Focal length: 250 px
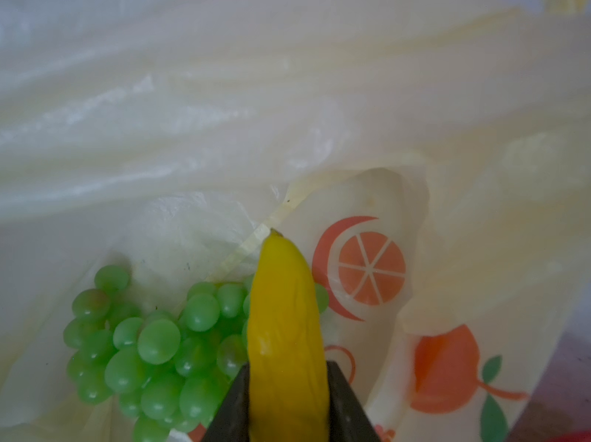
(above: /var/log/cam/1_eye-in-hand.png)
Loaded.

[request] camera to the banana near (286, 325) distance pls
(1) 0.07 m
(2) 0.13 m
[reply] 1
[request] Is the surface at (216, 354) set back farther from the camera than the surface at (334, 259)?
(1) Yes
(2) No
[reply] 2
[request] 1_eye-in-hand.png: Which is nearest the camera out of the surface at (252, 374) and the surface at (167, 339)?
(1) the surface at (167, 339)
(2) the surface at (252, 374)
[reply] 2
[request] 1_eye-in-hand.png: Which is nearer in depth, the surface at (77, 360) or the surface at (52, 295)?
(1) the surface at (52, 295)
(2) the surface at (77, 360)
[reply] 2
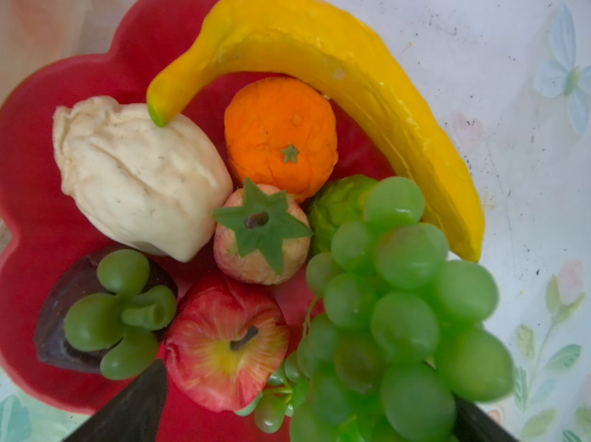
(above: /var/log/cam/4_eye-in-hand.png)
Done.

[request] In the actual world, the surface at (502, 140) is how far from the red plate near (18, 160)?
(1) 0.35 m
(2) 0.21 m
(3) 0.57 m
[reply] 1
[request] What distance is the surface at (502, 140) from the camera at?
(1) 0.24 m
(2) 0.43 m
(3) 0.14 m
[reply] 1
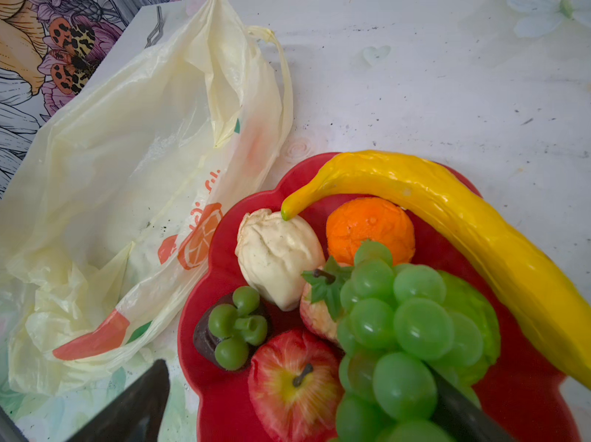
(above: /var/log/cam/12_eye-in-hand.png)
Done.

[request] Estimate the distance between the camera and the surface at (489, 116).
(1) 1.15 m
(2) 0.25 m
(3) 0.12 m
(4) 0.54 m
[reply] 2
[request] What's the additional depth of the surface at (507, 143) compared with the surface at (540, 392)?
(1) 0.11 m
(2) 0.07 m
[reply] 1
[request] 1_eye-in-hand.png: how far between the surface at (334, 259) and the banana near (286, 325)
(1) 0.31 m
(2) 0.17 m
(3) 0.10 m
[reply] 3
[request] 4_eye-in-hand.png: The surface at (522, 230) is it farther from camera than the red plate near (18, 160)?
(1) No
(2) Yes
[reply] 2
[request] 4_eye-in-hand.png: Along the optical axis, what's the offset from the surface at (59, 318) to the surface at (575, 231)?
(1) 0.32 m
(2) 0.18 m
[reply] 2
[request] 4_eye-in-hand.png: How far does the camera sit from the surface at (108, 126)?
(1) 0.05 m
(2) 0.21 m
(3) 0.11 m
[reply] 3
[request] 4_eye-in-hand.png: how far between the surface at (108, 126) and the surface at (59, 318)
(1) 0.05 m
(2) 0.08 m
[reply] 2
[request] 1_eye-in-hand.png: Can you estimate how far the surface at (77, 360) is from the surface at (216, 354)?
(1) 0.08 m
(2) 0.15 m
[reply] 1
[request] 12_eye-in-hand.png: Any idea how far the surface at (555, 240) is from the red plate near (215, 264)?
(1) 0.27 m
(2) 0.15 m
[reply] 1
